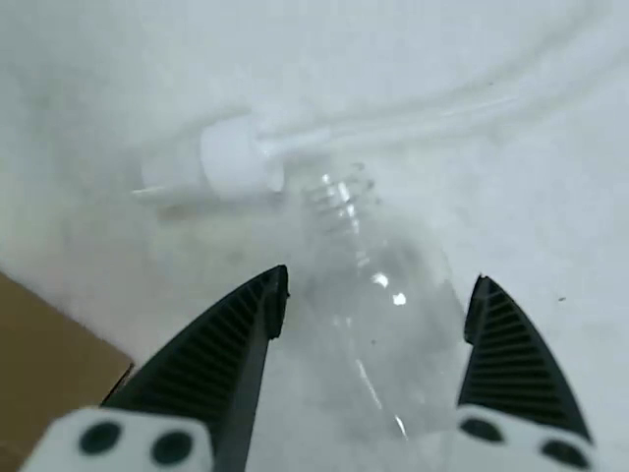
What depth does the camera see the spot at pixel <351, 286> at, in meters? It's roughly 0.156 meters from the lens.
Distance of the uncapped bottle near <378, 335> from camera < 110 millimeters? no
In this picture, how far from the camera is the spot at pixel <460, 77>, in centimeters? That's 13.1 centimeters.
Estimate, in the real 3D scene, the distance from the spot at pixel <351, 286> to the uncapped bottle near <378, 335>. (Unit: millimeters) About 22 millimeters, straight-line.
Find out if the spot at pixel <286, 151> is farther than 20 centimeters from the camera no
